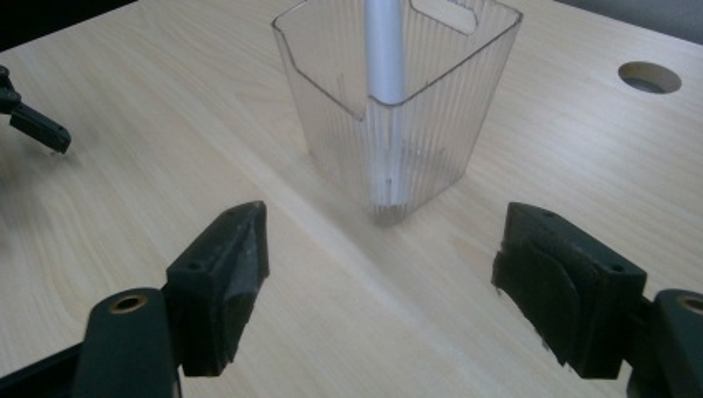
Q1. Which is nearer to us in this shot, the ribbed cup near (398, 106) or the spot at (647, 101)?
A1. ribbed cup near (398, 106)

